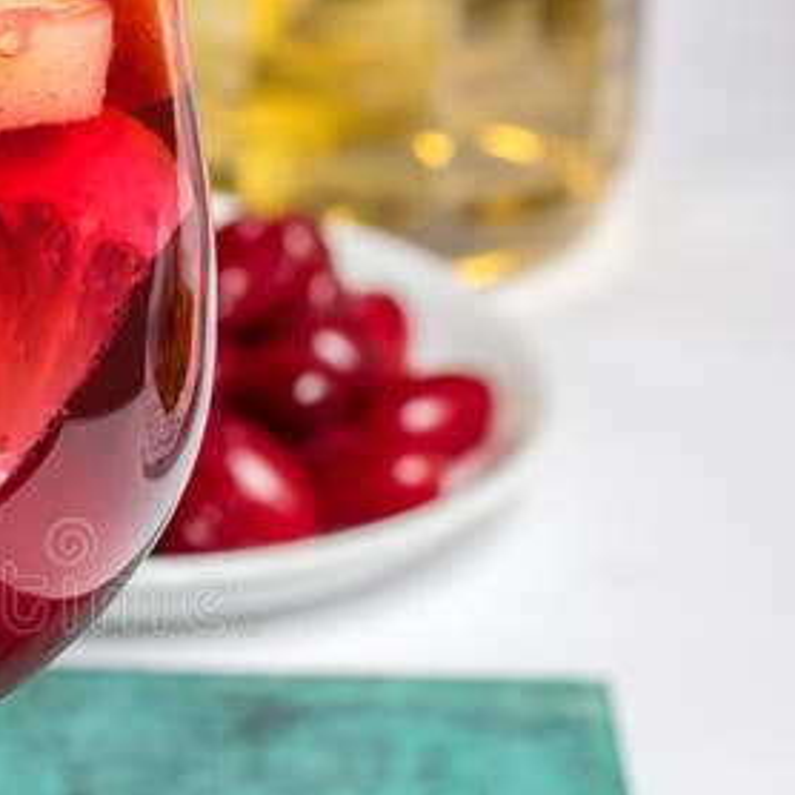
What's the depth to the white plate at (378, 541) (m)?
Maybe 0.802 m.
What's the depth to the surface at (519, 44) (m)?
Maybe 0.919 m.
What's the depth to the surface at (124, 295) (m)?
Maybe 0.586 m.
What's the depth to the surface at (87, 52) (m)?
Maybe 0.569 m.
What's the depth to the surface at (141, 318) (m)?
Maybe 0.591 m.
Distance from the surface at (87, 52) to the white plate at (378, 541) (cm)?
That's roughly 24.2 cm.
